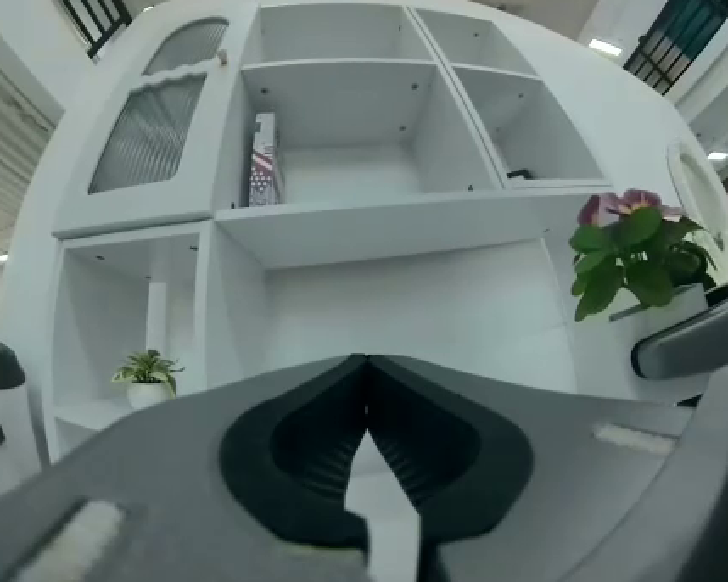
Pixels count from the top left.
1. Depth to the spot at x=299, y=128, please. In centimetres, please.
49.7 centimetres.
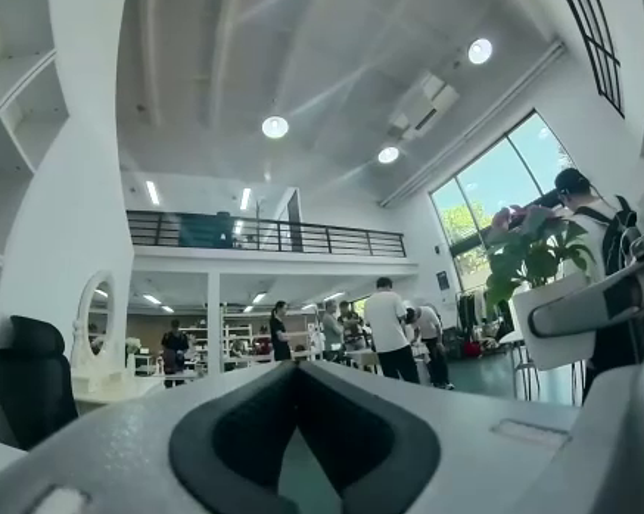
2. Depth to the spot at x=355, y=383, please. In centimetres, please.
8.5 centimetres.
